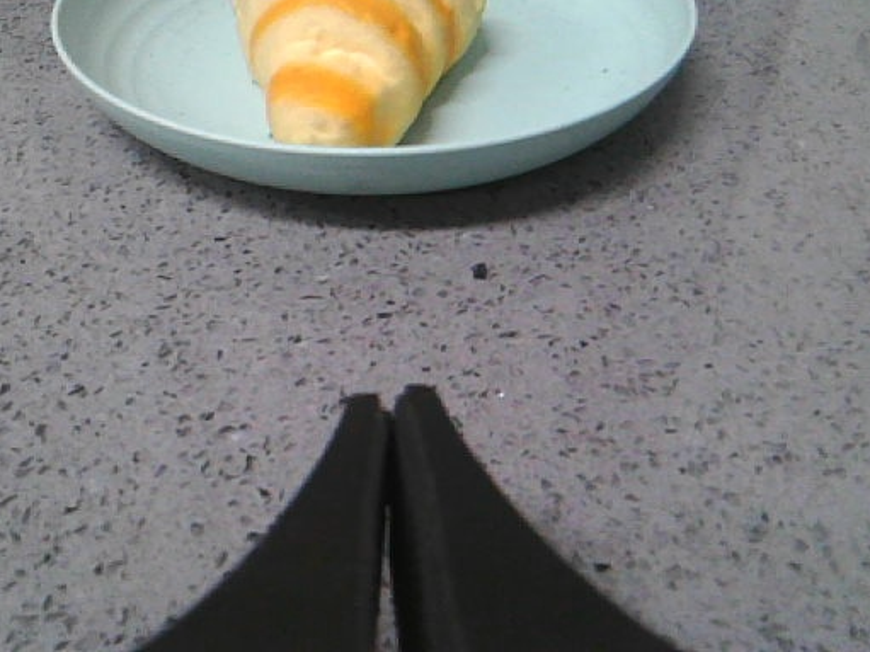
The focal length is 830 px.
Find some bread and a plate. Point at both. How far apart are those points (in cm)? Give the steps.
Bread: pixel (358, 0), depth ≈ 23.3 cm
Plate: pixel (589, 22), depth ≈ 29.8 cm
Gap across the image ≈ 8.0 cm
Depth gap = 29.8 − 23.3 = 6.5 cm
Straight-line distance = √(gap across the image² + depth gap²) = √(8.0² + 6.5²) = 10.3 cm
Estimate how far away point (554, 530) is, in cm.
14.7
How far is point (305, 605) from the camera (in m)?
0.07
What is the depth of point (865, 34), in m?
0.30
